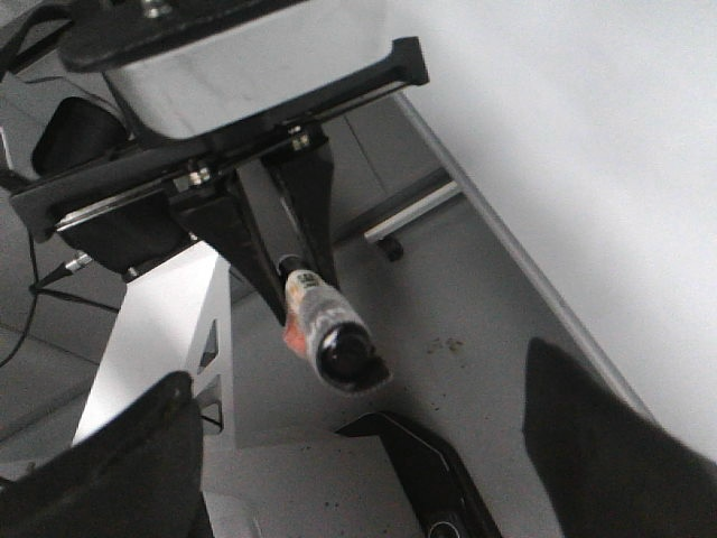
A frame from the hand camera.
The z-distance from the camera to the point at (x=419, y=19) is 60.7cm.
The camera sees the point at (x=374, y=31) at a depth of 13.4cm.
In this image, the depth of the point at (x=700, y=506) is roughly 6.3cm.
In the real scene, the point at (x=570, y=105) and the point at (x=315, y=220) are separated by 29.8cm, point to point.
